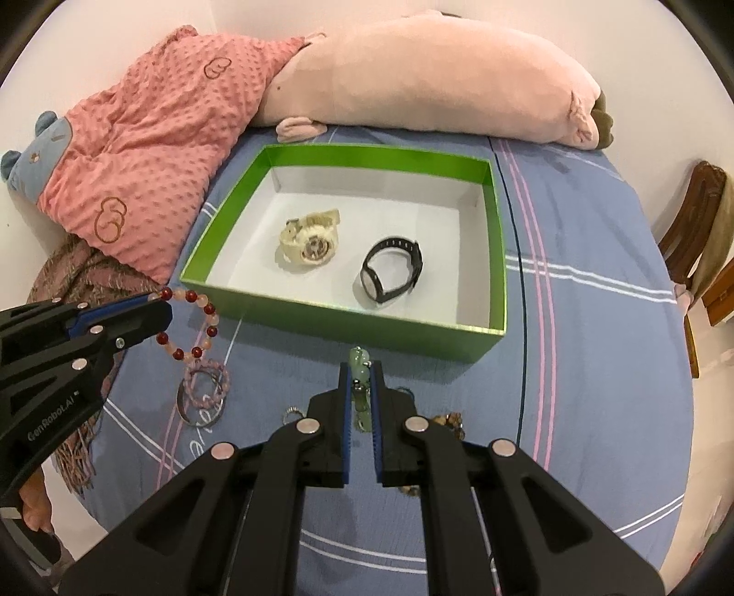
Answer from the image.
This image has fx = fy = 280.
As far as I can tell, the green box at column 348, row 321 is 20.9 cm from the camera.
In camera coordinates, the black watch at column 390, row 271 has a depth of 28.9 cm.
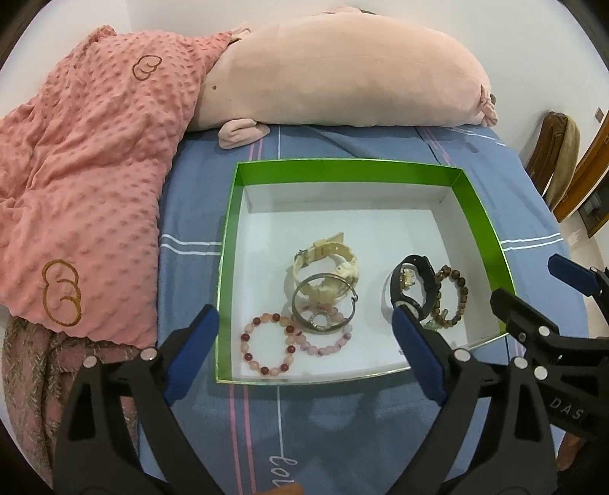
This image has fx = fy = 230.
As far as I can tell, the green-walled cardboard box at column 345, row 168 is 24.0 cm from the camera.
In camera coordinates, the surface at column 326, row 238 has a depth of 26.9 cm.
